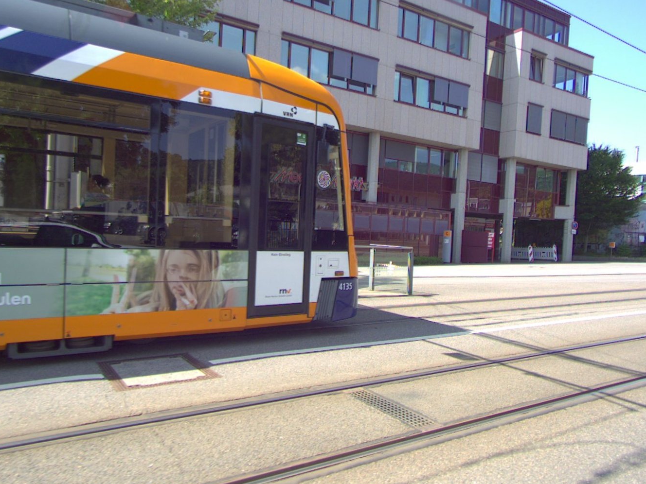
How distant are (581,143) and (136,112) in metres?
40.7

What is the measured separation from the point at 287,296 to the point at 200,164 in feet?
8.72

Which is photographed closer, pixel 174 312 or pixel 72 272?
pixel 72 272

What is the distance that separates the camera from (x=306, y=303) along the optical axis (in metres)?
5.82

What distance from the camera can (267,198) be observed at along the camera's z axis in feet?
17.8

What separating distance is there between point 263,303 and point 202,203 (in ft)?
7.86

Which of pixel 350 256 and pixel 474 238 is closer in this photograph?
pixel 350 256

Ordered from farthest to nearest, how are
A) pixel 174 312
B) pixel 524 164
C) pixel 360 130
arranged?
pixel 524 164
pixel 360 130
pixel 174 312

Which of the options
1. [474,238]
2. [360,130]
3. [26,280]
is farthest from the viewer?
[474,238]

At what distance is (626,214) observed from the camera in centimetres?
4556

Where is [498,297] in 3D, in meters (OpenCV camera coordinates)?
(3.69, 1.14, 10.70)

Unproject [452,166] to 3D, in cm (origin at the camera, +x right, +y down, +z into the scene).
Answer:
(853, -486, 3315)

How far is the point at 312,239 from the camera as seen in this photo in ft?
20.4

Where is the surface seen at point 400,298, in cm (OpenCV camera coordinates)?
(152, 108, 987)

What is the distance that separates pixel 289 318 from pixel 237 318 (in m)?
0.70

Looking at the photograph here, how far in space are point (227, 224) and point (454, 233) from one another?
90.8 ft

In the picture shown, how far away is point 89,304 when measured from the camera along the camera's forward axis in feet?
14.1

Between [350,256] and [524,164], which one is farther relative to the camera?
[524,164]

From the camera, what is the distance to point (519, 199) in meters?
37.3

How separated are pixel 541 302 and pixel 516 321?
2932 millimetres

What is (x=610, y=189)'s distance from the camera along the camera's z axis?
4187 cm

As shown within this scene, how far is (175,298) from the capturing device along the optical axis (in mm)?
4781

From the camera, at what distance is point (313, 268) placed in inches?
232
